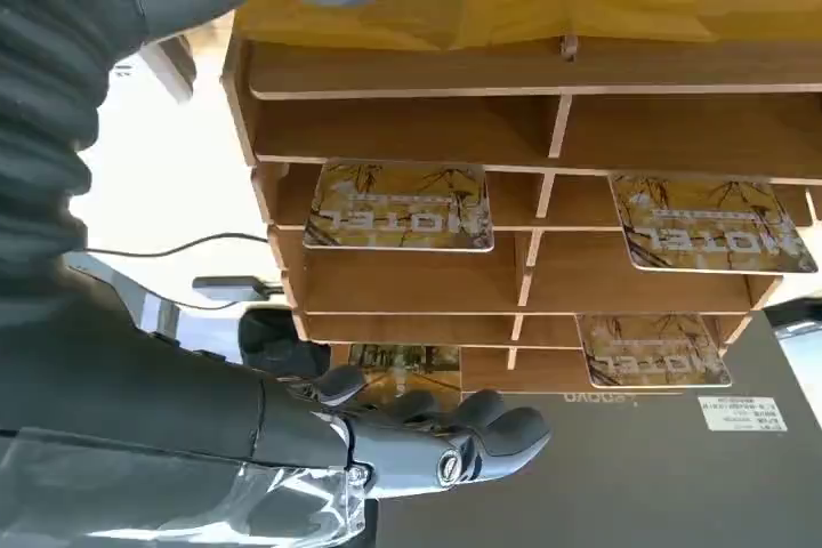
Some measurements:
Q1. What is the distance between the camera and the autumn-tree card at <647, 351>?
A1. about 20.4 cm

